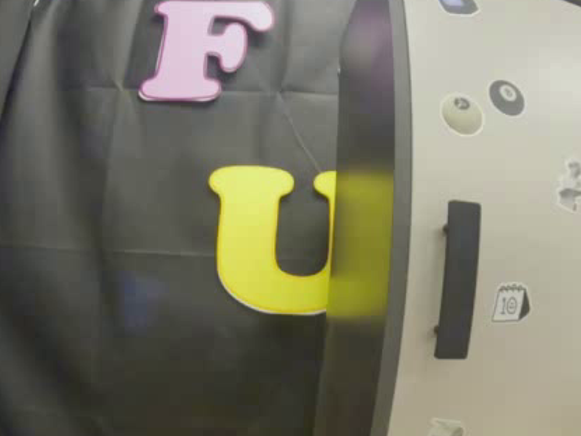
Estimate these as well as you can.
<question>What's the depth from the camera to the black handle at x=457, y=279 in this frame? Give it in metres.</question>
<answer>0.334</answer>
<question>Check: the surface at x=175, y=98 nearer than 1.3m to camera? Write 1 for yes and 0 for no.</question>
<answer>1</answer>
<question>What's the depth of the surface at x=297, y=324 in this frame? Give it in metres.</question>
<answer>0.858</answer>
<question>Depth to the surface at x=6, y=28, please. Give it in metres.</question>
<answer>0.845</answer>
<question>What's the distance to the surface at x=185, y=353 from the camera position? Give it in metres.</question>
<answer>0.824</answer>
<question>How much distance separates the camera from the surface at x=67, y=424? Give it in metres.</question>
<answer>0.751</answer>
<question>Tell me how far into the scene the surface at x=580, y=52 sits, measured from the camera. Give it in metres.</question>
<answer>0.417</answer>
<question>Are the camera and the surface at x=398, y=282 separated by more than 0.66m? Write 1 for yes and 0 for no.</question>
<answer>0</answer>
